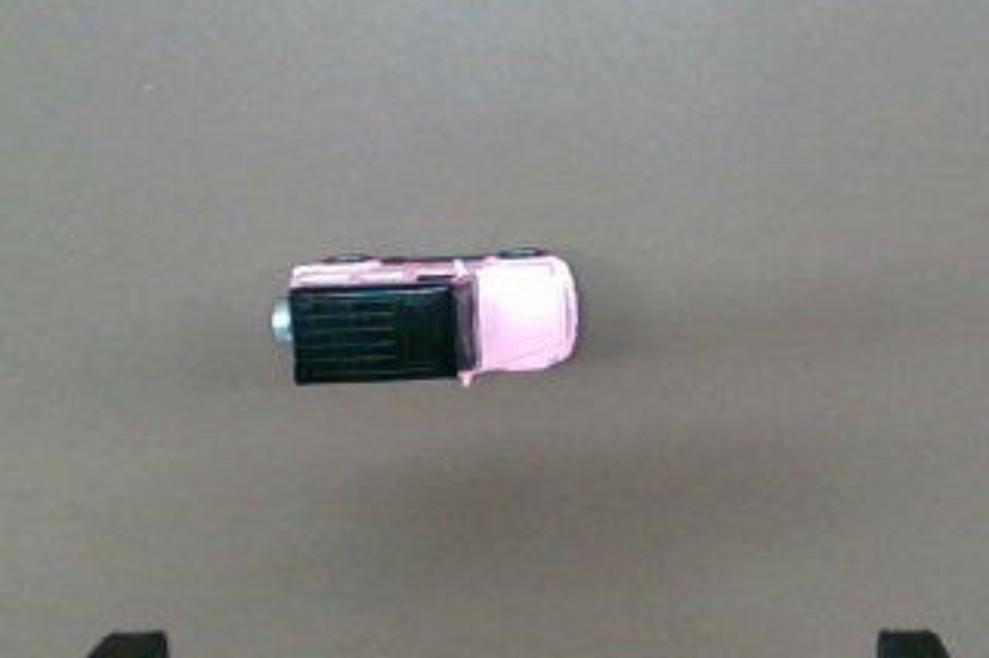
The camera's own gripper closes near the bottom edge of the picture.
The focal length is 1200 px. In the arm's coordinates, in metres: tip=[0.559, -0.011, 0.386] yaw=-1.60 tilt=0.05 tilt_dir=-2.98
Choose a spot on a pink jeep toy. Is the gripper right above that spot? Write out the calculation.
Pink jeep toy: at (431, 319)
Where the gripper would land: (573, 219)
Error right in the image ≈ -0.060 m
Error up in the image ≈ -0.033 m
Image right, in the arm's axes = (cos(yaw), sin(yaw)) = (cos(-1.60), sin(-1.60)) = (-0.029, -1.000)
Image up, in the arm's axes = (-sin(yaw), cos(yaw)) = (1.000, -0.029)
Move = error right · image right + error up · image up = -0.060 · (-0.029, -1.000) + (-0.033) · (1.000, -0.029) = (-0.031, 0.061) m
Target = tip + move = (0.559, -0.011) + (-0.031, 0.061) = (0.528, 0.050) m
Distance to move = √((-0.031)² + 0.061²) = 0.068 m
Lined up (within 0.02 m)? 0.068 ≥ 0.02, so no
